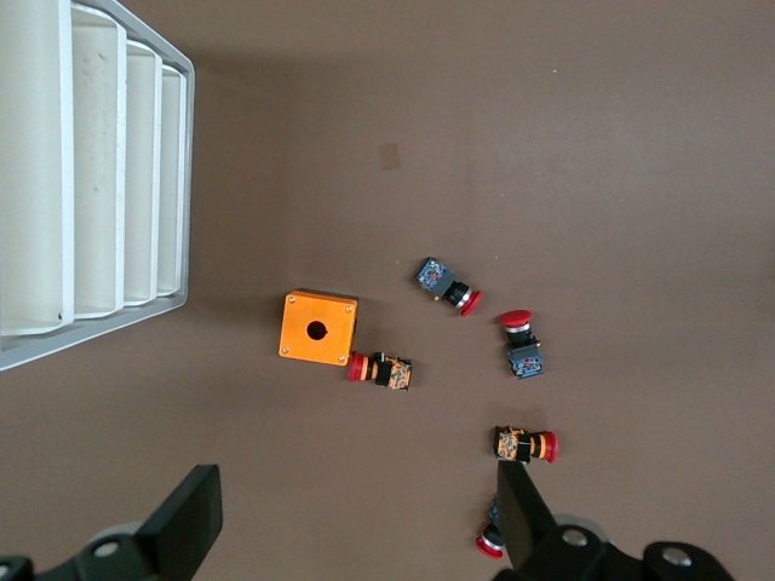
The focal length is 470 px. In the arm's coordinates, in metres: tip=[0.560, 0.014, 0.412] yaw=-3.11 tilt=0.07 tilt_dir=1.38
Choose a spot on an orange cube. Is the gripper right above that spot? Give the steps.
Orange cube: at (317, 327)
Going straight down, the gripper lands at: (388, 293)
Offset right in the image: about -0.078 m
Offset up in the image: about -0.028 m
Image right, in the arm's axes = (cos(yaw), sin(yaw)) = (cos(-3.11), sin(-3.11)) = (-1.000, -0.032)
Image up, in the arm's axes = (-sin(yaw), cos(yaw)) = (0.032, -1.000)
Move = offset right * image right + offset up * image up = -0.078 * (-1.000, -0.032) + (-0.028) * (0.032, -1.000) = (0.077, 0.030) m
Goal = tip + move = (0.560, 0.014) + (0.077, 0.030) = (0.637, 0.044) m
Distance to move = sqrt(0.077^2 + 0.030^2) = 0.083 m
Lined up (within 0.02 m)? 0.083 >= 0.02, so no
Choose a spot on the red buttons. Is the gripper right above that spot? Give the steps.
Red buttons: at (526, 346)
Going straight down, the gripper lands at: (388, 293)
Offset right in the image: about 0.164 m
Offset up in the image: about -0.062 m
Image right, in the arm's axes = (cos(yaw), sin(yaw)) = (cos(-3.11), sin(-3.11)) = (-1.000, -0.032)
Image up, in the arm's axes = (-sin(yaw), cos(yaw)) = (0.032, -1.000)
Move = offset right * image right + offset up * image up = 0.164 * (-1.000, -0.032) + (-0.062) * (0.032, -1.000) = (-0.166, 0.057) m
Goal = tip + move = (0.560, 0.014) + (-0.166, 0.057) = (0.394, 0.071) m
Distance to move = sqrt((-0.166)^2 + 0.057^2) = 0.176 m
Lined up (within 0.02 m)? 0.176 >= 0.02, so no
